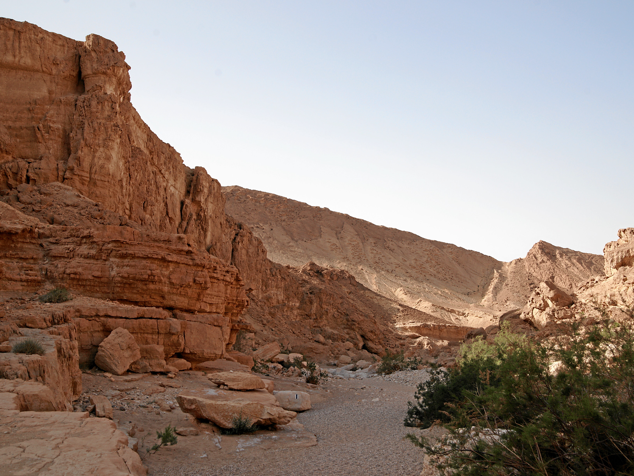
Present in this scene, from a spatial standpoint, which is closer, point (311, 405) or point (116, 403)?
point (116, 403)

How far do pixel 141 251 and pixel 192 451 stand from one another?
7.07 m

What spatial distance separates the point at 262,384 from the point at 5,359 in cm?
625

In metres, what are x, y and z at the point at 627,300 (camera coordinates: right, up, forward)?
(9.73, -1.97, 14.39)

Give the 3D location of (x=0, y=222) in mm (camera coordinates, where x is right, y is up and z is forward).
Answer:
(-8408, 420, 12552)

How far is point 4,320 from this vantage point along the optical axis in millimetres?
9517

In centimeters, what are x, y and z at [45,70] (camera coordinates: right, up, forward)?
(-1174, 726, 2038)

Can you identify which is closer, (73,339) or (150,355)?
(73,339)

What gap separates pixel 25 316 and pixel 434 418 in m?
8.83

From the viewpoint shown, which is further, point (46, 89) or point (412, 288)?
point (412, 288)

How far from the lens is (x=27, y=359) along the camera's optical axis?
7285 millimetres

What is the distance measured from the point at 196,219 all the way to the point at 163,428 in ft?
77.5

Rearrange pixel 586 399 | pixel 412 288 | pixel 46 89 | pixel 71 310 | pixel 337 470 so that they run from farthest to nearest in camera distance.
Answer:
pixel 412 288, pixel 46 89, pixel 71 310, pixel 337 470, pixel 586 399

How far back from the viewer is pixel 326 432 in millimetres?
10013

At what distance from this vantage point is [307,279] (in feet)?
133

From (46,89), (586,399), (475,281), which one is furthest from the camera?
(475,281)

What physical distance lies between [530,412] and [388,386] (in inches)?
558

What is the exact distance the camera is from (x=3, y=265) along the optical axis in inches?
463

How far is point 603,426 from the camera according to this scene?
3975mm

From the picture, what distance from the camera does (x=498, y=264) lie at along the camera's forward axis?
78218 mm

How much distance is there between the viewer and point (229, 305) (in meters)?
17.5

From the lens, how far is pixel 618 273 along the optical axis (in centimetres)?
1674

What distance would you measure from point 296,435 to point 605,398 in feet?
20.5
